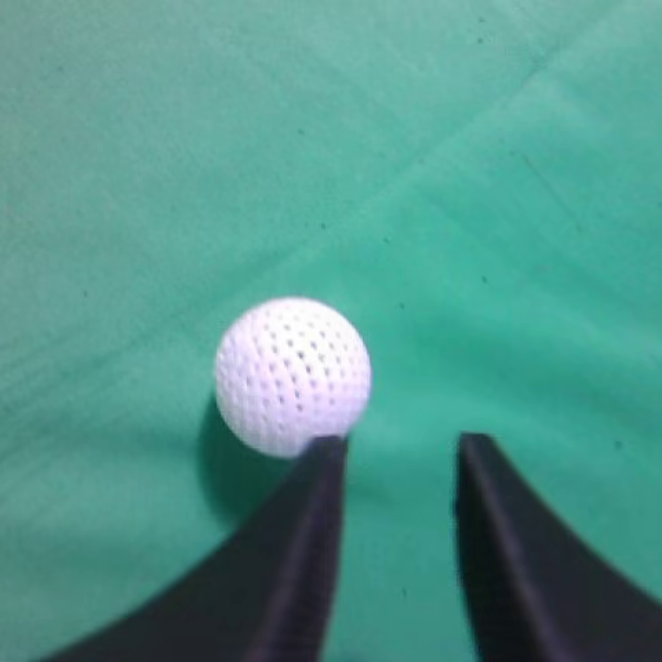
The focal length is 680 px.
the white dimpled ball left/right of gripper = left
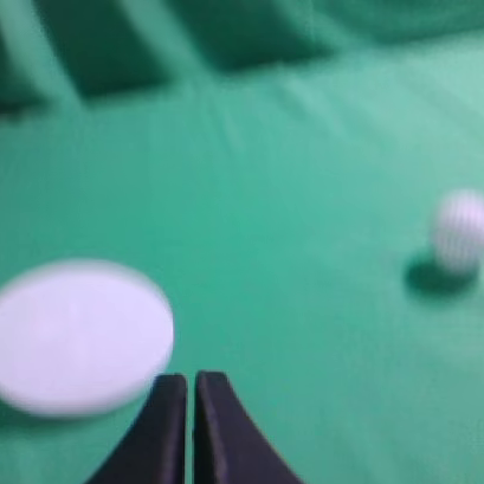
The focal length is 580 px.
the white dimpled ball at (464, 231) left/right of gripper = right
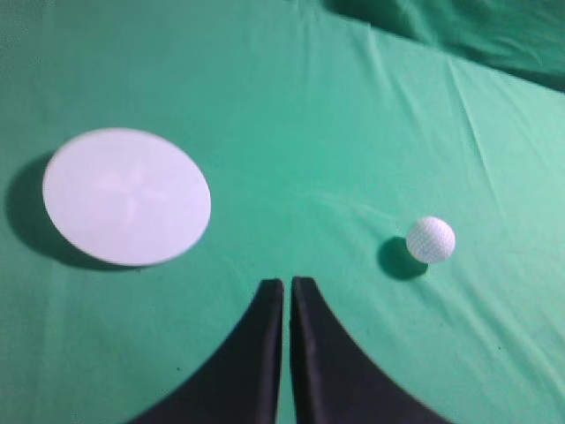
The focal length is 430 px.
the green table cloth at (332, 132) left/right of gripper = right
